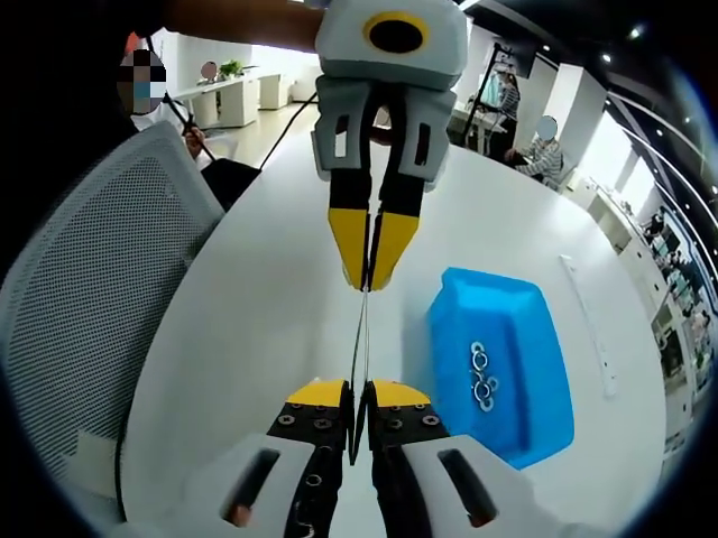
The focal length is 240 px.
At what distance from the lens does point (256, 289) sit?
20.8 cm

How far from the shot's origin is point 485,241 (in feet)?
1.04

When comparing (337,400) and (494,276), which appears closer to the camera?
(337,400)

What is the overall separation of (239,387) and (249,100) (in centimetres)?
358.1

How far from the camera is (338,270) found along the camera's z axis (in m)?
0.24

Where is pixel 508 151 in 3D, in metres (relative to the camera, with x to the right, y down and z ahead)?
(1.437, -1.189, 1.750)

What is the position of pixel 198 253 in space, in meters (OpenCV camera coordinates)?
(-0.202, -0.025, 0.244)

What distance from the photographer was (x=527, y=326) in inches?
7.84

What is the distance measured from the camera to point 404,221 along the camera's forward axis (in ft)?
0.40

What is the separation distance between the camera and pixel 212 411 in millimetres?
131

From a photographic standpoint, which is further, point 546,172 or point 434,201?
point 546,172

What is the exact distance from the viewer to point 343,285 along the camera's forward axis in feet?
0.75

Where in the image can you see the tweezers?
[362,336]

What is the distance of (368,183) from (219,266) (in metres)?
0.18

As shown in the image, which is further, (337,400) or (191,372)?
(191,372)

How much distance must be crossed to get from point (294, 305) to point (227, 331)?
66 millimetres

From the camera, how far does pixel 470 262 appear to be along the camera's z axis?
28.1 centimetres

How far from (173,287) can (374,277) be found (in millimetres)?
237
